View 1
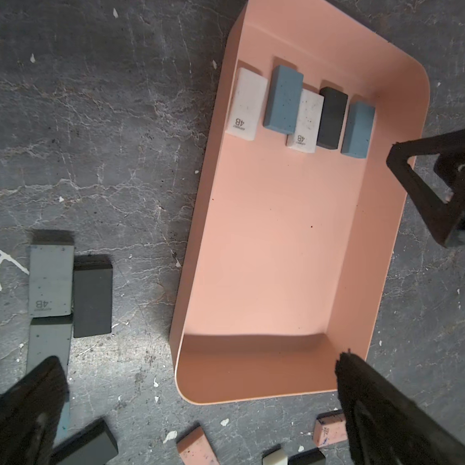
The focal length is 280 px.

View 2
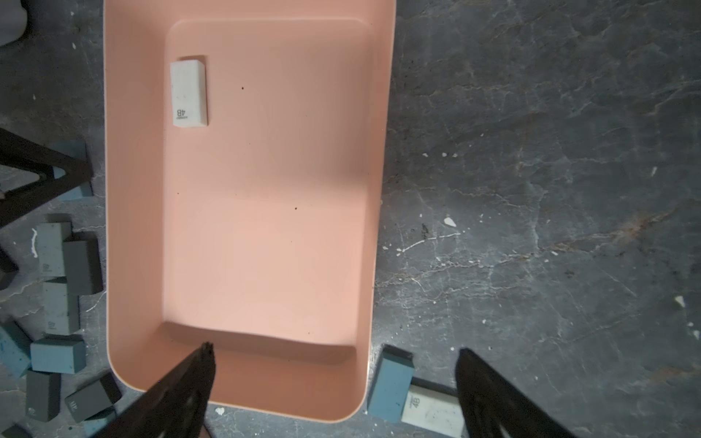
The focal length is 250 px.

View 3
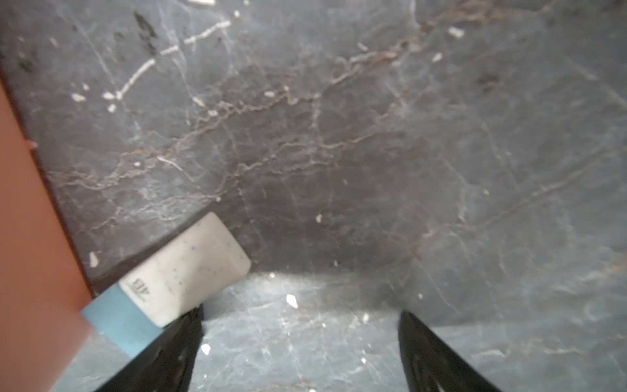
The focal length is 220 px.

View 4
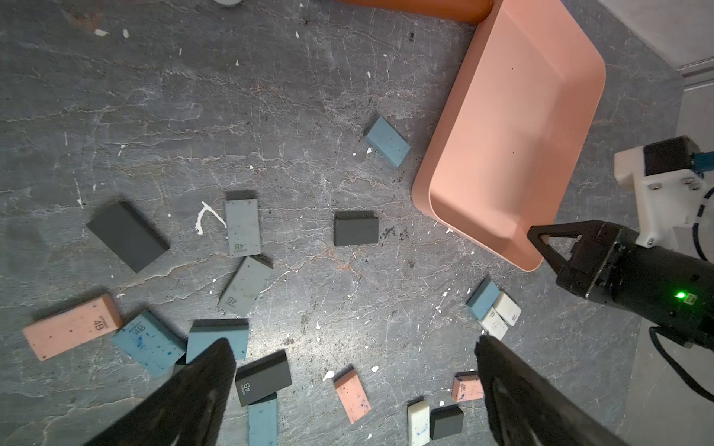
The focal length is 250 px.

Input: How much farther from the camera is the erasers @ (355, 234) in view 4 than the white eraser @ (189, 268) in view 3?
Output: 0.147 m.
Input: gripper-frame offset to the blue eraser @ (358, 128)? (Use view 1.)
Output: Right by 0.141 m, up by 0.042 m, forward by 0.195 m.
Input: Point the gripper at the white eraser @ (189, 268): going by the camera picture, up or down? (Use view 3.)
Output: Up.
